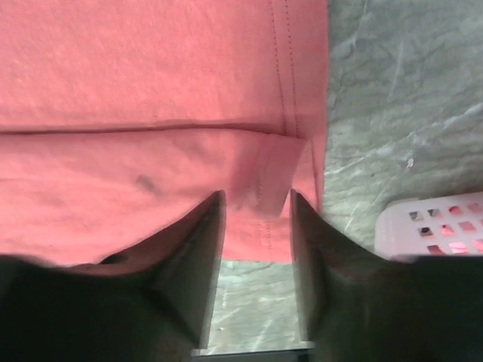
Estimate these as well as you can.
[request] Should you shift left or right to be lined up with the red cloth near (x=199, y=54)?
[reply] left
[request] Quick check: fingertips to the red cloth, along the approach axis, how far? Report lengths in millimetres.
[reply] 44
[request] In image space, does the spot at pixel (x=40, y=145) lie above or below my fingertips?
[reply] above
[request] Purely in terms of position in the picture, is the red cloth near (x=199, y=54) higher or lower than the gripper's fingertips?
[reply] higher
